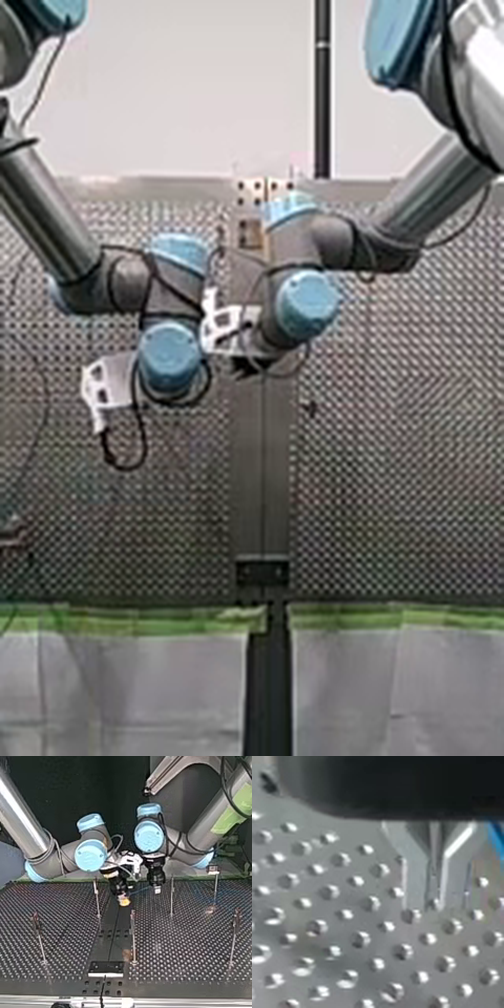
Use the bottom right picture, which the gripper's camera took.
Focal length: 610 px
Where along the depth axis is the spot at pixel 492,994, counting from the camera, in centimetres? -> About 26.9 centimetres from the camera.
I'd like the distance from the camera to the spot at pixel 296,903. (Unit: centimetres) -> Close to 28.3 centimetres.
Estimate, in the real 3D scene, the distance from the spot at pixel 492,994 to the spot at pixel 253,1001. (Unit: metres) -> Around 0.103 metres, point to point.
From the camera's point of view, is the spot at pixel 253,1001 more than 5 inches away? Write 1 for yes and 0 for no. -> 1
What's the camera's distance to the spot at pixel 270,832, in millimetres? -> 302 millimetres from the camera.
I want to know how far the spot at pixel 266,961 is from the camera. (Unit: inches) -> Somewhere near 10.4 inches.
